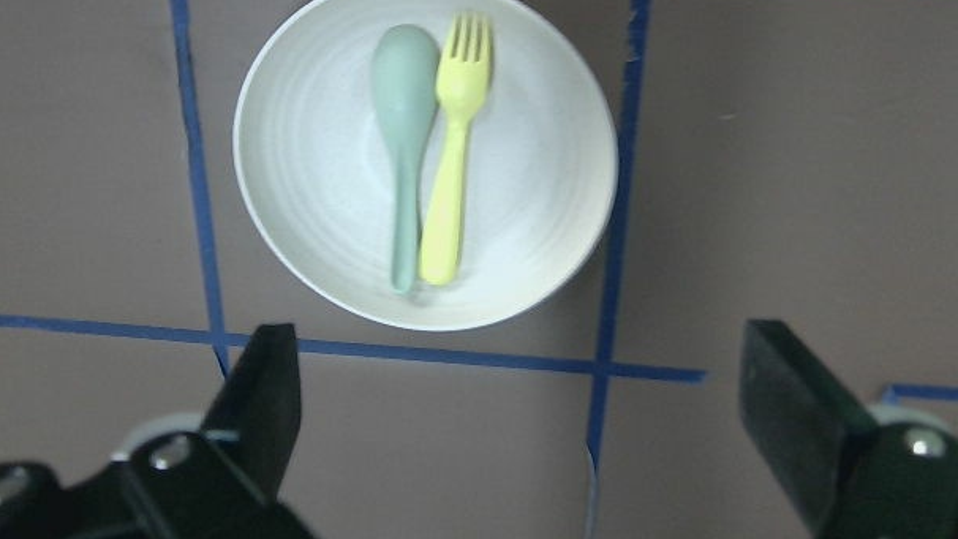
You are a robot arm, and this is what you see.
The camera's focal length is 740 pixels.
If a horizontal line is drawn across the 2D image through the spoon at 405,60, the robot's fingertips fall below it.
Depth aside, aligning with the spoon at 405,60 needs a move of 1.8 in to the left and 1.7 in up.
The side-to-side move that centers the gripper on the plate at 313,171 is 4.0 in to the left.
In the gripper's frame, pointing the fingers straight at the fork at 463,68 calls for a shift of 0.7 in to the left and 1.5 in up.
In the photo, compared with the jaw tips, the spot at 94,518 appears lower.
